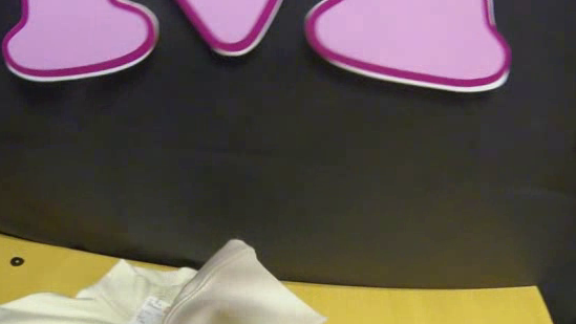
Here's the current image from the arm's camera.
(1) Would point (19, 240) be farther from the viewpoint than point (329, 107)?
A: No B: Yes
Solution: B
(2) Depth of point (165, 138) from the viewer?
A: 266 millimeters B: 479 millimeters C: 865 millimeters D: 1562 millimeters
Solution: A
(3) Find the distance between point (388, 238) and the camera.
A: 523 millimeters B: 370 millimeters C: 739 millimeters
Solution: B
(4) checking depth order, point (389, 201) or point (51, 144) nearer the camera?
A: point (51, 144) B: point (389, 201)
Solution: A
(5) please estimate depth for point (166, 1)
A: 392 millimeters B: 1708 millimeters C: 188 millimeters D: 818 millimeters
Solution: C
